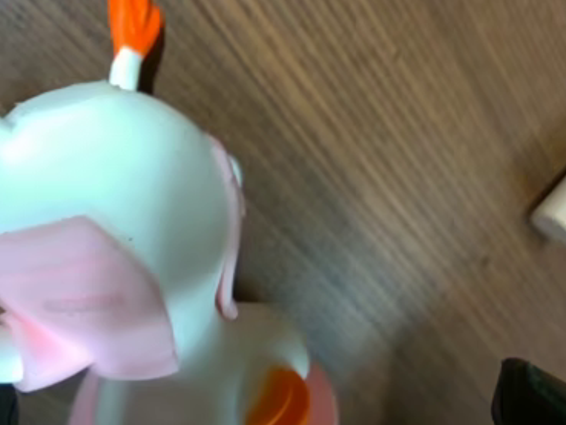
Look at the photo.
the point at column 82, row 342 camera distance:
8.0 cm
